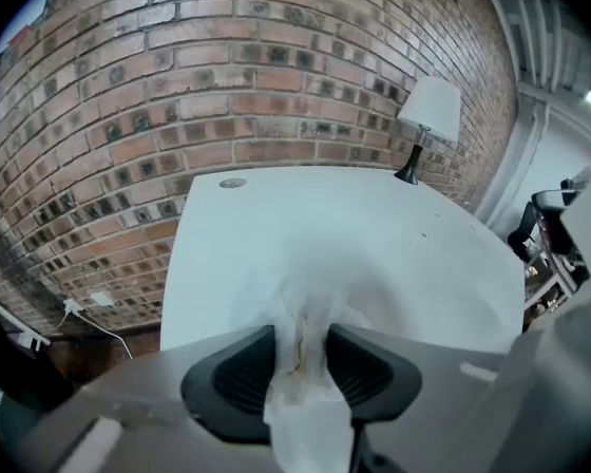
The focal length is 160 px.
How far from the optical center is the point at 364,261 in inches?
7.19

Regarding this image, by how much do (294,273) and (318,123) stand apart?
0.44 meters

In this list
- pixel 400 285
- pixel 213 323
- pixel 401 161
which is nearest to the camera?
pixel 213 323

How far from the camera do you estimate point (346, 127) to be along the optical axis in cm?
43.7

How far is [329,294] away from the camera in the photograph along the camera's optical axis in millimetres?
140

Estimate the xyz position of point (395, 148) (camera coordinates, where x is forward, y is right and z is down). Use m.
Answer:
(0.551, 0.406, -0.367)

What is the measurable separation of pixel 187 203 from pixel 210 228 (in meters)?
0.10

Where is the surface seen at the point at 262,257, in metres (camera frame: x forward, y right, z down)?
(0.175, -0.037, 0.023)

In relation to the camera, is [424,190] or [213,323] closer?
[213,323]

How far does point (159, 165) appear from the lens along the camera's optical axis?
30.8 cm

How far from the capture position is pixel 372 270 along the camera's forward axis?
17.2 centimetres

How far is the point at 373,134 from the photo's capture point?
48.2 centimetres

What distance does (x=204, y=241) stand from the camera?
18.7 cm

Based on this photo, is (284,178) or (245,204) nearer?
(245,204)

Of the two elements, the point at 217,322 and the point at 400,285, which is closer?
the point at 217,322

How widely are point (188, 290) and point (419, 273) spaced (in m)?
0.27

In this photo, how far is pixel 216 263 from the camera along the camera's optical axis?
0.533 ft

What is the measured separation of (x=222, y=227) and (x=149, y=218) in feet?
1.16

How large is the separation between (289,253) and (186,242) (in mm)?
134

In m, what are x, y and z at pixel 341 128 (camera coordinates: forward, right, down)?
(0.434, 0.140, -0.336)

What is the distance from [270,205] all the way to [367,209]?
17.9 cm

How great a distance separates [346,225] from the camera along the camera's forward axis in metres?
0.24

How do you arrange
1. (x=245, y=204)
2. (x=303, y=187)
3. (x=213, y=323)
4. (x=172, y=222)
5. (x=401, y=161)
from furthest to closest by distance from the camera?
(x=401, y=161) → (x=172, y=222) → (x=303, y=187) → (x=245, y=204) → (x=213, y=323)
